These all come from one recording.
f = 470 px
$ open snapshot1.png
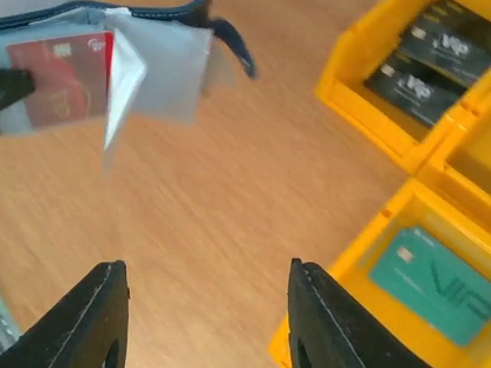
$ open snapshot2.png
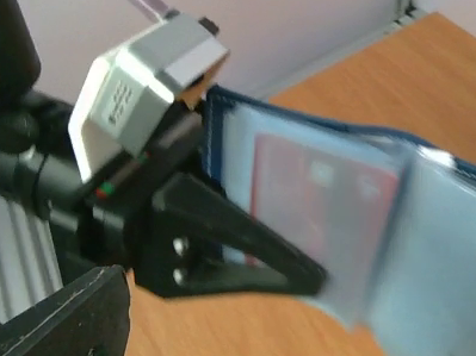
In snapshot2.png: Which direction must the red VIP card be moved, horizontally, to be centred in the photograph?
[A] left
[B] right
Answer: A
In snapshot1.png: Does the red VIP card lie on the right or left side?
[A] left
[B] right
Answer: A
